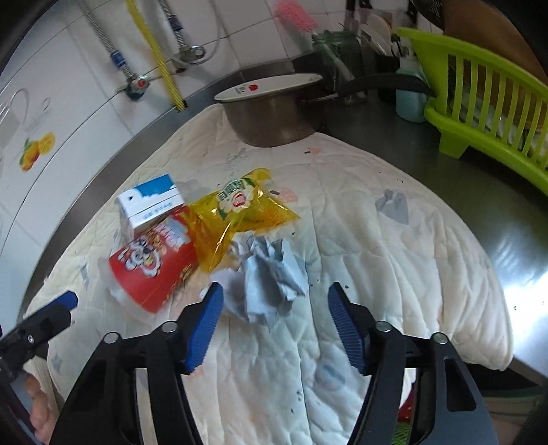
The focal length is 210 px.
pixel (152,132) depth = 346 millimetres
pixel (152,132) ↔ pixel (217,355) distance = 418 millimetres
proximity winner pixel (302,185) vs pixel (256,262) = Pixel (256,262)
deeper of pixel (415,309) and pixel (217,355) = Pixel (217,355)
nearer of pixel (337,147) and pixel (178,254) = Pixel (178,254)
